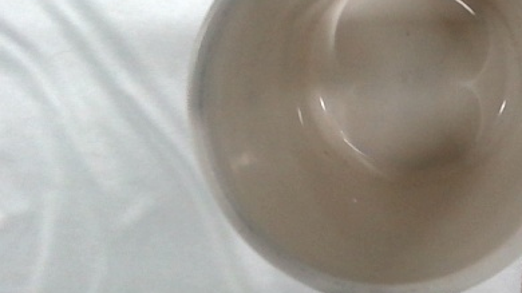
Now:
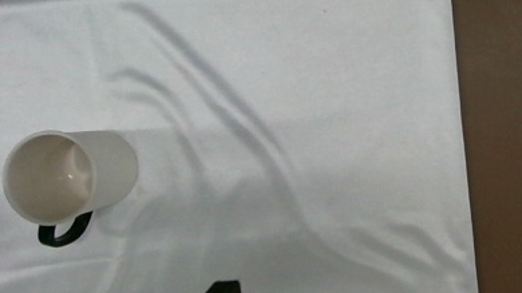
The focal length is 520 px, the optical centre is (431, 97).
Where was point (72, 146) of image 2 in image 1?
out of view
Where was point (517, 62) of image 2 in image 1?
out of view
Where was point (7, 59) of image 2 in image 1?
out of view
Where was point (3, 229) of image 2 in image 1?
out of view
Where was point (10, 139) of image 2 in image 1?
out of view
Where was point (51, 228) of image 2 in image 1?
out of view
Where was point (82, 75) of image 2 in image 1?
out of view
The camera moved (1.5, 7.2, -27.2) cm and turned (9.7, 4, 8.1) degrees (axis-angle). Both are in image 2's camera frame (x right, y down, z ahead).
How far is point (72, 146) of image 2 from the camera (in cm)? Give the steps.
Same point in image 1: out of view, so can't triangulate
Estimated depth: about 59.7 cm
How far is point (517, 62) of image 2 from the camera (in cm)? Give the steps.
Same point in image 1: out of view, so can't triangulate
Estimated depth: about 60.0 cm
